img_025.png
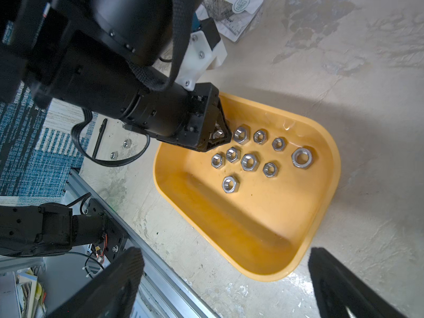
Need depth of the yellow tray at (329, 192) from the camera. Along the camera's viewing axis, the yellow tray at (329, 192) is 0.152 meters out.
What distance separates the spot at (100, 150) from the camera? The camera's distance to the spot at (100, 150) comes out to 0.573 meters.
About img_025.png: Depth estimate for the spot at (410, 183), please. As far as I can tell, the spot at (410, 183) is 0.165 meters from the camera.
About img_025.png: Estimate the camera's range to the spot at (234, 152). The camera's distance to the spot at (234, 152) comes out to 0.290 meters.
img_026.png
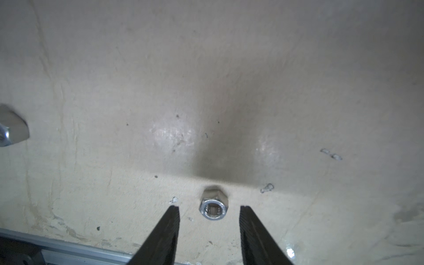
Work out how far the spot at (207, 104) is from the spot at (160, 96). The direct distance between the spot at (207, 104) and the spot at (160, 96) works out to 0.033 meters.
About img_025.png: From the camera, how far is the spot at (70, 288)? The camera's distance to the spot at (70, 288) comes out to 0.517 meters.
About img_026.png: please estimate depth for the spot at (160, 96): Looking through the camera, the spot at (160, 96) is about 0.103 meters away.
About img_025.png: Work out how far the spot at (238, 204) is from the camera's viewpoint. Relative to the camera, the spot at (238, 204) sits at a depth of 0.271 meters.
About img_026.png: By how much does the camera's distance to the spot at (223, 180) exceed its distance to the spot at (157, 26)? The depth of the spot at (223, 180) exceeds that of the spot at (157, 26) by 0.031 meters.
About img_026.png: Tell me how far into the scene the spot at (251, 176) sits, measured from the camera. Along the camera's viewing axis, the spot at (251, 176) is 0.117 meters out.
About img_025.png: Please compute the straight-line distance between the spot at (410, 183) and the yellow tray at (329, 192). Between the spot at (410, 183) and the yellow tray at (329, 192), the distance is 0.095 meters.
